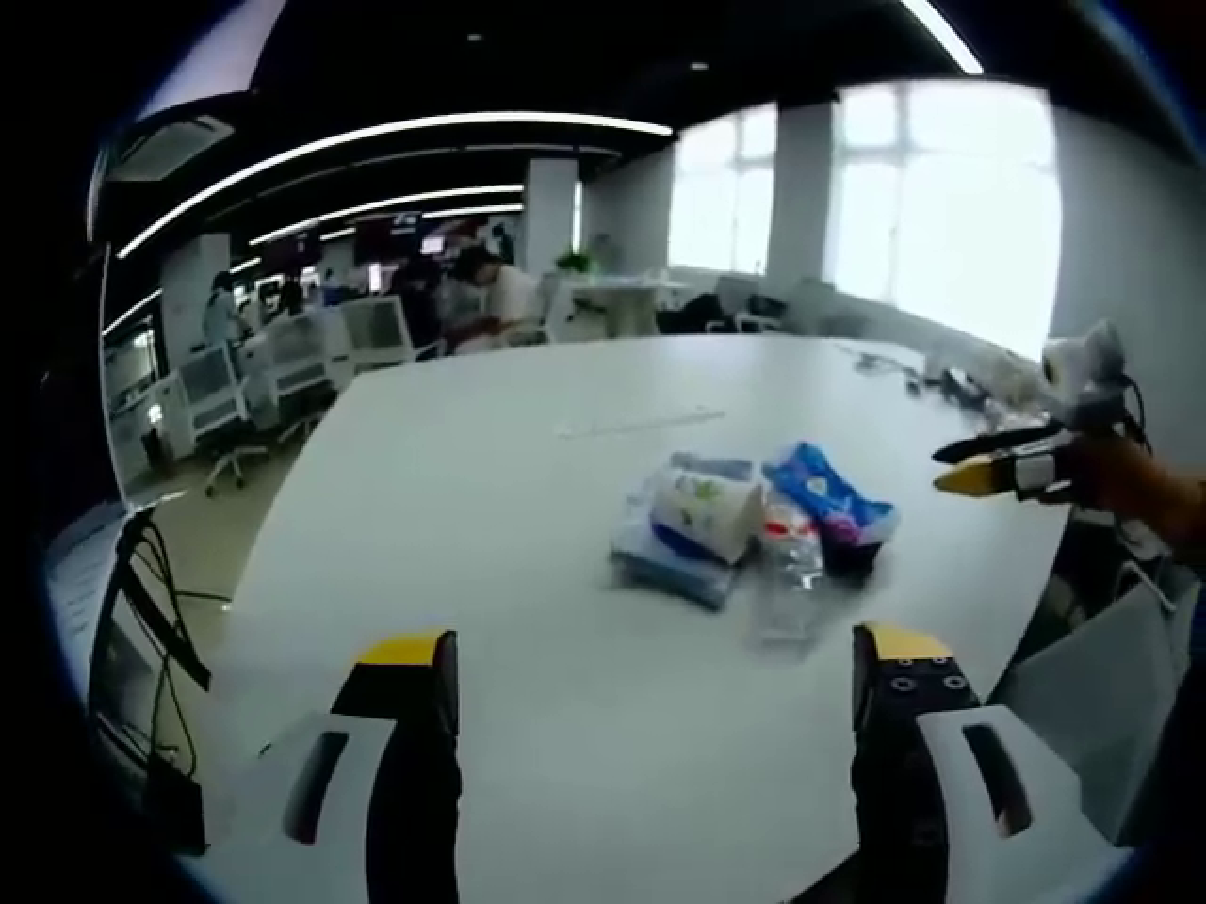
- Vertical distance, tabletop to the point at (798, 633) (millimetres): 0
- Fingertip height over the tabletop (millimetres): 149
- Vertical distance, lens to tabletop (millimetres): 255
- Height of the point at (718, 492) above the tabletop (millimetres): 71
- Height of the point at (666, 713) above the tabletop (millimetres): 0
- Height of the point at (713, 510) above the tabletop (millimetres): 60
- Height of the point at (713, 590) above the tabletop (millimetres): 17
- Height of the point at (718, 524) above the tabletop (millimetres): 51
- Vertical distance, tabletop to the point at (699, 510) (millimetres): 56
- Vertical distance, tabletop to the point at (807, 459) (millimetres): 73
